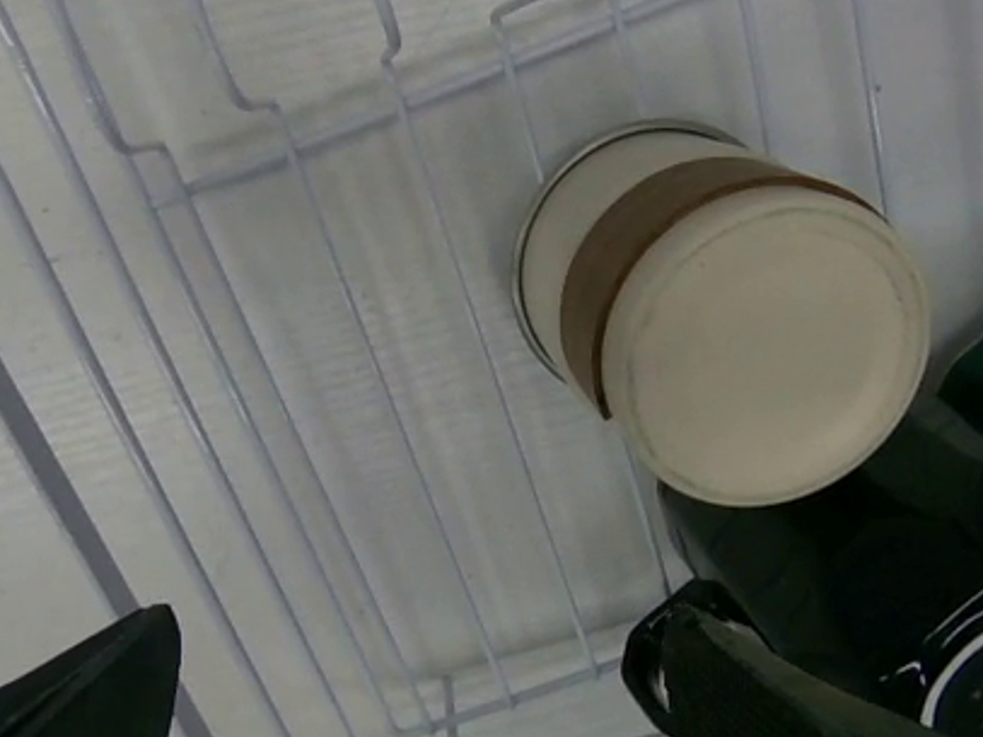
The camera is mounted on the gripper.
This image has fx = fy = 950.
Prompt: From the camera's view, which way should the gripper move to reach the black mug at x=938, y=581: right or left?
Response: Right

Prompt: If the robot kept only the left half of the image, would the black mug at x=938, y=581 still be visible?
Response: No

